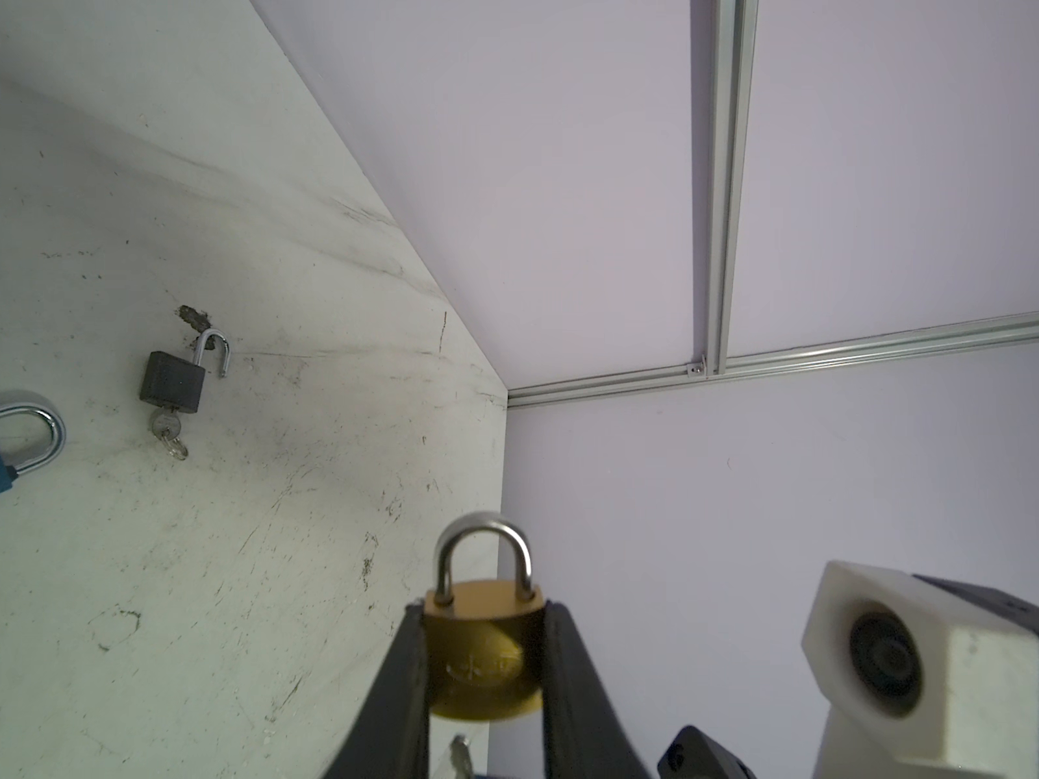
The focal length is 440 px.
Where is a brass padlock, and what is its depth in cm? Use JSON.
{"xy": [480, 618], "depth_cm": 8.5}
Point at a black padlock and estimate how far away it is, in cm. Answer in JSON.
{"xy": [173, 382], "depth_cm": 26.8}
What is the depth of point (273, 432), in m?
0.345
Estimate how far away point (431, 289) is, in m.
0.630
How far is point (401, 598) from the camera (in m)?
0.475
